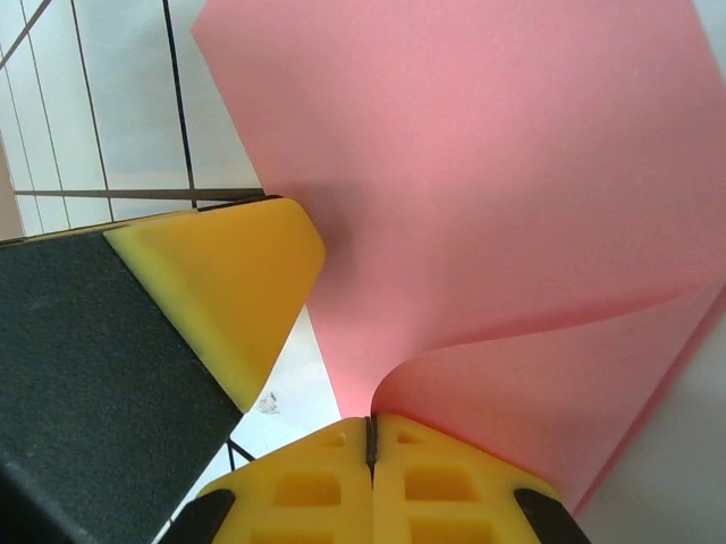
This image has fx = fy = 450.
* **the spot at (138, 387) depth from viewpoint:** 0.067m
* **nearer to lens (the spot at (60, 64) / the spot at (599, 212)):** The spot at (599, 212)
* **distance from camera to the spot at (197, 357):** 0.071m
